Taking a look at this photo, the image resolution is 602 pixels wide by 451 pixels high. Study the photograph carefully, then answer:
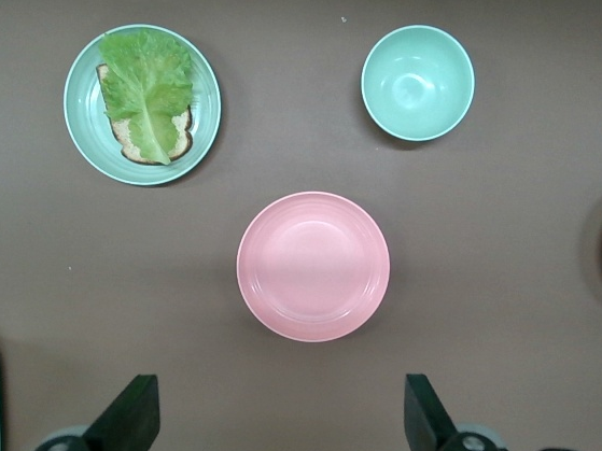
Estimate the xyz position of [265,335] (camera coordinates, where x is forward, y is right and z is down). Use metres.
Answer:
(0.576, -0.049, 0.151)

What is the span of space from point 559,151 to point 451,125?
17.1cm

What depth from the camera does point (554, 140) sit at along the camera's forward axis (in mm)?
545

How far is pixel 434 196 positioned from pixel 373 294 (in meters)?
0.155

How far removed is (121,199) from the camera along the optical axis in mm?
565

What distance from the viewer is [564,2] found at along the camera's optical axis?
1.742 feet

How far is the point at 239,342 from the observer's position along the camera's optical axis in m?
0.577

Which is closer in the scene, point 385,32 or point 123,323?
point 385,32

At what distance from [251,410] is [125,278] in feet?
0.832

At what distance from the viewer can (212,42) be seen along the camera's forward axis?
546mm

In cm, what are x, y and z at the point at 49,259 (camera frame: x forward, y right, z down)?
(57.4, -34.5, 4.7)

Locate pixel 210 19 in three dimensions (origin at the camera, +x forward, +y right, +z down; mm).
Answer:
(544, -118, -268)

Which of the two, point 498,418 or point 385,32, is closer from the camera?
point 385,32

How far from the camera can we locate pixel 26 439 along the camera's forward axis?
1.948ft

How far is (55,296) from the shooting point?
1.895 feet

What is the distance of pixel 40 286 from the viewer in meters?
0.577

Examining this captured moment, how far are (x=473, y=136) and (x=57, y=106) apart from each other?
554 millimetres

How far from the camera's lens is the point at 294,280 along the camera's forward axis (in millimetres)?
566

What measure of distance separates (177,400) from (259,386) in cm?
11.7

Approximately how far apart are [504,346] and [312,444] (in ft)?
0.986
